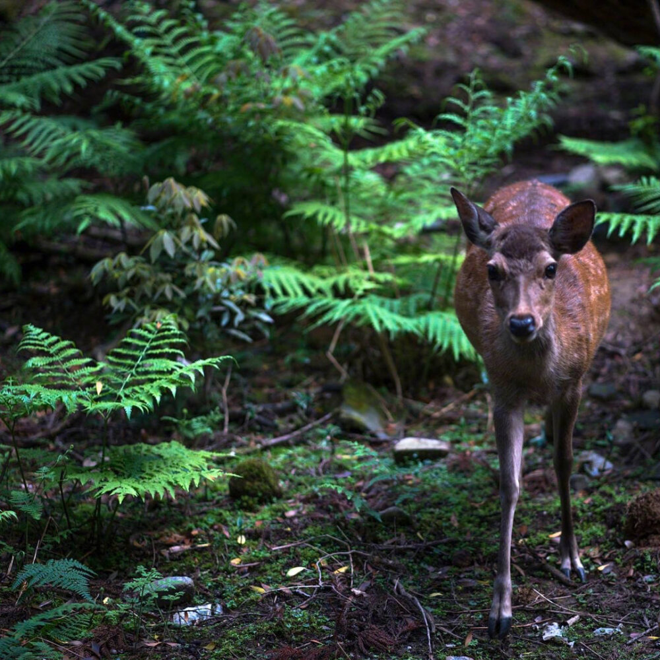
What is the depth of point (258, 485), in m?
4.793
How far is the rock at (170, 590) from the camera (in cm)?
368.2
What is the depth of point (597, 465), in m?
5.176
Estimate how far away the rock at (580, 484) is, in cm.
499.2
